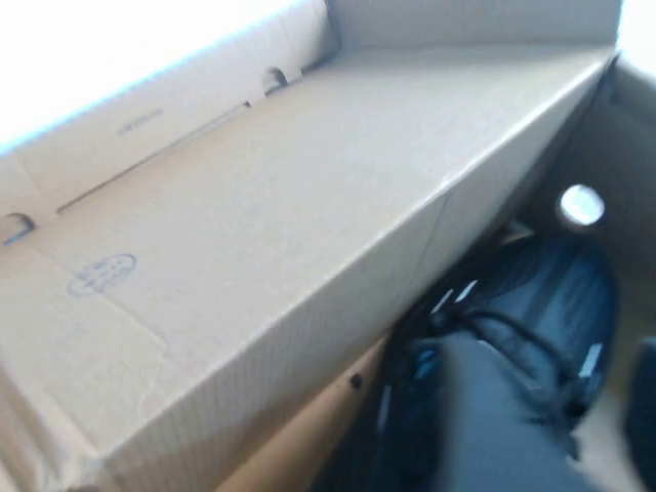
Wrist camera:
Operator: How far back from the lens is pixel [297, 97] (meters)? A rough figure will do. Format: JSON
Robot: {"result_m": 0.38}
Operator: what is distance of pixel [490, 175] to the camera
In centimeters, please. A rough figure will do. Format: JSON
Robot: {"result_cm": 29}
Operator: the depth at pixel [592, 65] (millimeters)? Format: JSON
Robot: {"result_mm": 303}
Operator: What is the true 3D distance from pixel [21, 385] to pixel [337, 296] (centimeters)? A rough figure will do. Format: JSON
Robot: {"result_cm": 12}
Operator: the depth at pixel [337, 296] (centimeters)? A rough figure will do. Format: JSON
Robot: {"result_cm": 24}
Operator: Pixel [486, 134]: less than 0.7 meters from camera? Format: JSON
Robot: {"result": true}
